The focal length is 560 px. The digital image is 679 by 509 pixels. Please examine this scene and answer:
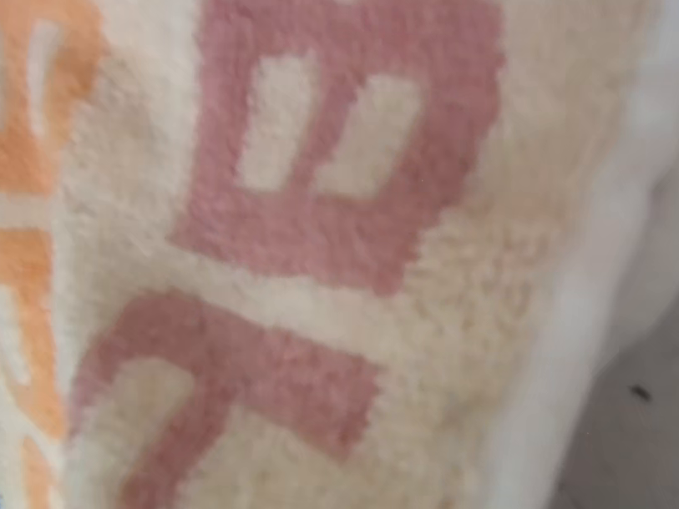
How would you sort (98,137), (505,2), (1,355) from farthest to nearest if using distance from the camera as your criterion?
(1,355), (98,137), (505,2)

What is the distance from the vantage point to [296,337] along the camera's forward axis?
0.070m

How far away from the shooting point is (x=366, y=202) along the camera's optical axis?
0.065 meters

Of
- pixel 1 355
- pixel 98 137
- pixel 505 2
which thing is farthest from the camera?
pixel 1 355

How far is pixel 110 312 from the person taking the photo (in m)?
0.082

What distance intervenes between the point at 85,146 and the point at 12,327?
0.042m

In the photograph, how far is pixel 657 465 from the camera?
0.063 meters

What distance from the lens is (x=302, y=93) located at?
6.9 cm

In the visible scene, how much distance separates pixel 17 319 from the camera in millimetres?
106

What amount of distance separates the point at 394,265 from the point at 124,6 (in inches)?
1.95

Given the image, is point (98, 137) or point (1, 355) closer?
point (98, 137)

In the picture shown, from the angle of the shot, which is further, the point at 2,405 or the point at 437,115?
the point at 2,405

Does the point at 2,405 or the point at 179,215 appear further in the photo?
the point at 2,405

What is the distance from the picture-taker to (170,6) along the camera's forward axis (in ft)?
0.256

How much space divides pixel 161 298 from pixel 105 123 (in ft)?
0.080

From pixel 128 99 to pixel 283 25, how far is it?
26 millimetres

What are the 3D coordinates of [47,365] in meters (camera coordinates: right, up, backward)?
(-0.052, -0.020, -0.105)

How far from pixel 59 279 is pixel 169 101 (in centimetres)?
3.0

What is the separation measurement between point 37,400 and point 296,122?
0.257 ft

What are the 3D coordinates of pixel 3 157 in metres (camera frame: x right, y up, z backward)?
(-0.054, 0.014, -0.101)

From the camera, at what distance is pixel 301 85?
0.226 feet

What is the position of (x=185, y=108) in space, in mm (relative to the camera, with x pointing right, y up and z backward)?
(-19, 17, -78)

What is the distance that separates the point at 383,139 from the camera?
2.55 inches
